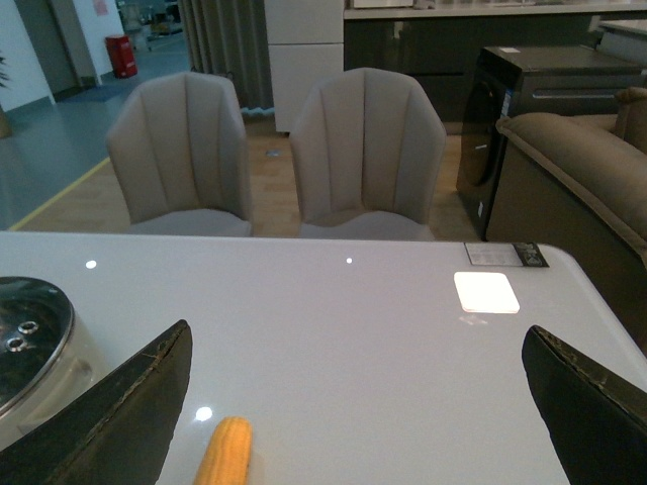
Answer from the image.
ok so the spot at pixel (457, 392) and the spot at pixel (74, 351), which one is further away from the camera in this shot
The spot at pixel (457, 392)
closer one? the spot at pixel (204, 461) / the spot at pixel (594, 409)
The spot at pixel (594, 409)
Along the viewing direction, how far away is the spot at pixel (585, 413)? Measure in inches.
About 3.1 in
